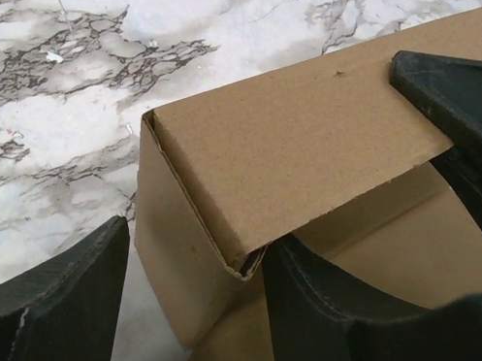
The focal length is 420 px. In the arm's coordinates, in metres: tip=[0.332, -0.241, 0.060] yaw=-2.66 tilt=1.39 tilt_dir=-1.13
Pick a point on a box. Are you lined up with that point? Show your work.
Box: at (290, 152)
Spot straight below the gripper: (193, 225)
Gap right in the image ~ 0.018 m
Gap up in the image ~ 0.003 m
Image right, in the arm's axes = (cos(yaw), sin(yaw)) = (cos(-2.66), sin(-2.66)) = (-0.886, -0.463)
Image up, in the arm's axes = (-sin(yaw), cos(yaw)) = (0.463, -0.886)
Move = gap right * image right + gap up * image up = 0.018 * (-0.886, -0.463) + 0.003 * (0.463, -0.886) = (-0.015, -0.011) m
Target = tip + move = (0.332, -0.241) + (-0.015, -0.011) = (0.317, -0.252) m
Distance to move = sqrt((-0.015)**2 + (-0.011)**2) = 0.019 m
Lined up (within 0.02 m)? 0.019 < 0.02, so yes
